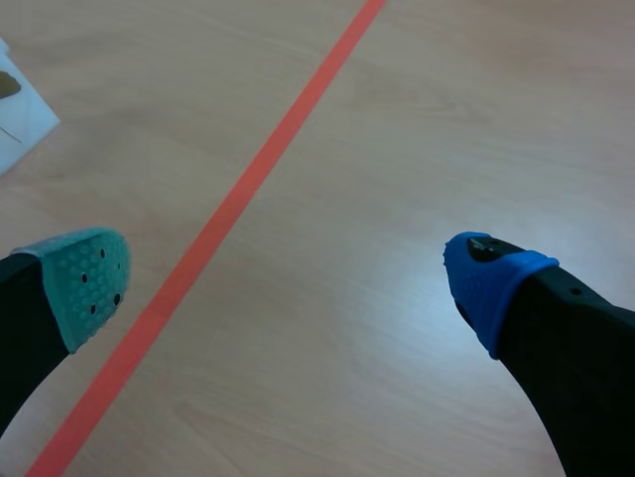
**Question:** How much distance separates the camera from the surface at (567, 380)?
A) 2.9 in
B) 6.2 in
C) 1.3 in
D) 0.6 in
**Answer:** A) 2.9 in

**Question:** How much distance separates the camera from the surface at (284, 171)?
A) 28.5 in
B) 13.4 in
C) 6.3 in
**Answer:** B) 13.4 in

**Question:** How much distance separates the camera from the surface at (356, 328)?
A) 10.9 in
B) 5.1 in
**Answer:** A) 10.9 in

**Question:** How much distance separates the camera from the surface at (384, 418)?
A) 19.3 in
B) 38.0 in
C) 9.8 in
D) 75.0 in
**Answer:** C) 9.8 in

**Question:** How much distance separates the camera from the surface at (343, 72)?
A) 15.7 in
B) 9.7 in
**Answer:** A) 15.7 in

